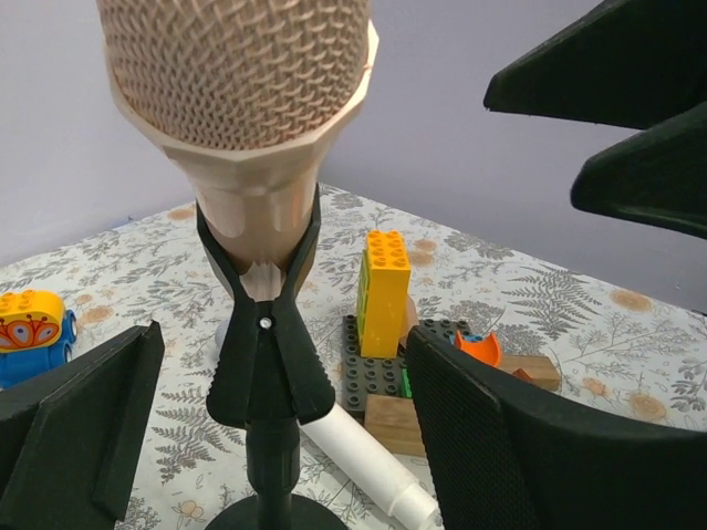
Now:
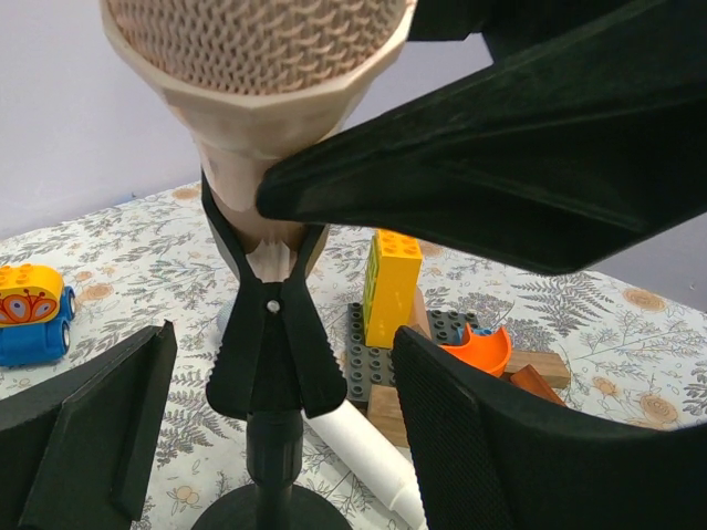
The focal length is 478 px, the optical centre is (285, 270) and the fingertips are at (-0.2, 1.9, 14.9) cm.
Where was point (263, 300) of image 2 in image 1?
[256, 318]
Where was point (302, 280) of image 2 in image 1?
[291, 298]
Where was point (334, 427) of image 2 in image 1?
[332, 436]
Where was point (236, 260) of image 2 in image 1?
[230, 281]
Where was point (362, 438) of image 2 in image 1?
[359, 446]
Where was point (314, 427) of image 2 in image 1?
[312, 437]
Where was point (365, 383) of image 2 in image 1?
[361, 393]
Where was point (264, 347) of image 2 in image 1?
[258, 360]
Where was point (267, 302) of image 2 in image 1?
[259, 320]
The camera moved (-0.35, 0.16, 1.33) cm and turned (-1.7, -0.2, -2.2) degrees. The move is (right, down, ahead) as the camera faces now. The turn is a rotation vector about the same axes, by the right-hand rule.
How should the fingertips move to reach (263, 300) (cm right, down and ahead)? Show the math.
Match in image 1: (256, 318)
Lens distortion: small
Without the rotation = (256, 318) rotated by (1.7, 0.2, 2.2) degrees = (256, 303)
Shift in x = 256 - 263 = -7 px, too small to triangulate
Estimated depth ≈ 12.9 cm
Right of the camera = (x - centre x) × depth / focal length = (263 - 285) × 12.9 / 478 = -0.6 cm
Down from the camera = (y - centre y) × depth / focal length = (300 - 270) × 12.9 / 478 = 0.8 cm
From the fingertips = (right, down, depth) - fingertips = (-0.6, 0.8, 12.9) - (-0.2, 1.9, 14.9) = (-0.4, -1.1, -2.0) cm
Between the fingers? no
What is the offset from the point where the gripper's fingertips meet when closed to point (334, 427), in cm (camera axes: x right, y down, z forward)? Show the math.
Match in image 1: (332, 436)
Lens distortion: small
Without the rotation = (332, 436) rotated by (1.7, 0.2, 2.2) degrees = (327, 422)
Shift in x = 327 - 334 = -7 px, too small to triangulate
Estimated depth ≈ 33.1 cm
Right of the camera = (x - centre x) × depth / focal length = (334 - 285) × 33.1 / 478 = 3.4 cm
Down from the camera = (y - centre y) × depth / focal length = (427 - 270) × 33.1 / 478 = 10.9 cm
From the fingertips = (right, down, depth) - fingertips = (3.4, 10.9, 33.1) - (-0.2, 1.9, 14.9) = (3.6, 9.0, 18.2) cm
Between the fingers? no
